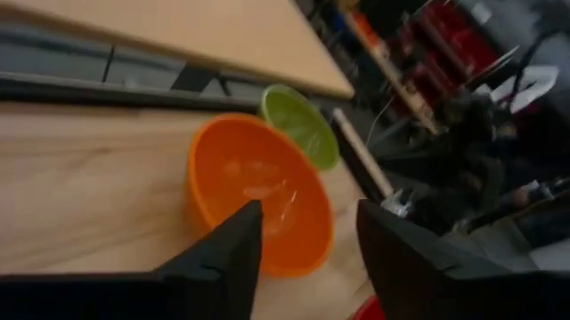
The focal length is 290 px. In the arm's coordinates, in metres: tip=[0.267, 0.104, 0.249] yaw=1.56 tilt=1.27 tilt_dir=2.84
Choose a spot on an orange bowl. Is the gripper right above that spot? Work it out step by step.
Orange bowl: pixel (254, 190)
Going straight down, the gripper lands: below the image
Gap right in the image ≈ 0.119 m
Gap up in the image ≈ 0.222 m
Image right, in the arm's axes = (cos(yaw), sin(yaw)) = (cos(1.56), sin(1.56)) = (0.011, 1.000)
Image up, in the arm's axes = (-sin(yaw), cos(yaw)) = (-1.000, 0.011)
Move = gap right × image right + gap up × image up = 0.119 × (0.011, 1.000) + 0.222 × (-1.000, 0.011) = (-0.221, 0.121) m
Goal = tip + move = (0.267, 0.104) + (-0.221, 0.121) = (0.046, 0.225) m
Length of the move = √((-0.221)² + 0.121²) = 0.252 m
Lined up (within 0.02 m)? 0.252 ≥ 0.02, so no
